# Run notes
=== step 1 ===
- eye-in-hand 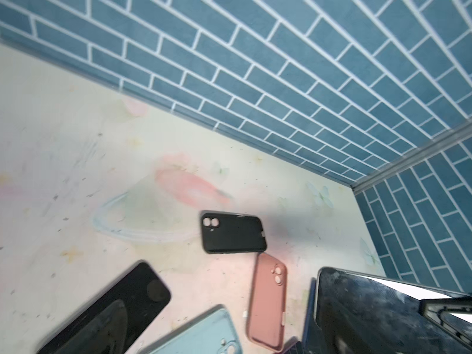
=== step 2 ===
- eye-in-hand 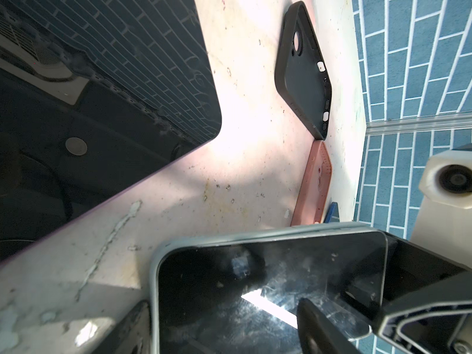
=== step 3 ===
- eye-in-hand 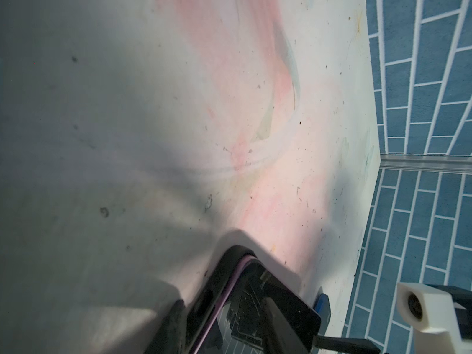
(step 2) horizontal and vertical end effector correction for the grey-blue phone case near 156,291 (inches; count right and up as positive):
-1, 0
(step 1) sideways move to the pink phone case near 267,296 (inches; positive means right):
4
